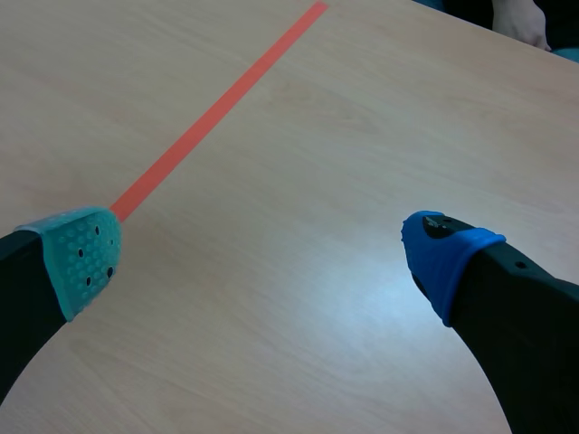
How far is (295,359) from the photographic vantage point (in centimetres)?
27.7

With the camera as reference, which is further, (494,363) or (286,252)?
(286,252)

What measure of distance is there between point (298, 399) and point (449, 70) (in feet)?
1.46

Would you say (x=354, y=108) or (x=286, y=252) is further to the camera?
(x=354, y=108)

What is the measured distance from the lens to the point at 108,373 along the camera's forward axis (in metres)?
0.26

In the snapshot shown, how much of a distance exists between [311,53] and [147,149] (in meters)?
0.25

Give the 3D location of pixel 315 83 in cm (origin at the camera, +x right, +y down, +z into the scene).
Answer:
(2.5, -16.2, 43.3)

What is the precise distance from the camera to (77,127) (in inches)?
14.45

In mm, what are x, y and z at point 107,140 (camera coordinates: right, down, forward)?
(-194, -77, 363)

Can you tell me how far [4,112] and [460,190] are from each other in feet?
1.60

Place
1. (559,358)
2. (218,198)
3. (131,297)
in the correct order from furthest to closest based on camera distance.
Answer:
(218,198) → (131,297) → (559,358)

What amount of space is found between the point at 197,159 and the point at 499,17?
2.035ft

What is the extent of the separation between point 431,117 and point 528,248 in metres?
0.18

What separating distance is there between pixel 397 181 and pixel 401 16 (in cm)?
30.7

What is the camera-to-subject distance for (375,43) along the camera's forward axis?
484 mm

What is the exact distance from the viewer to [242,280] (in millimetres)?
304

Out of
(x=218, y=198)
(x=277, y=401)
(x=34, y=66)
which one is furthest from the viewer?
(x=34, y=66)

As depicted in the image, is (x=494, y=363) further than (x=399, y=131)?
No

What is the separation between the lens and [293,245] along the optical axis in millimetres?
324

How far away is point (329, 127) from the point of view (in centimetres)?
39.9

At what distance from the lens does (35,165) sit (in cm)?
34.0

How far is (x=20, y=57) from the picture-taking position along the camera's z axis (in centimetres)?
41.1

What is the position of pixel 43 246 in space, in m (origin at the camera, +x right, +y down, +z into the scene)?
(-0.062, 0.008, 0.086)
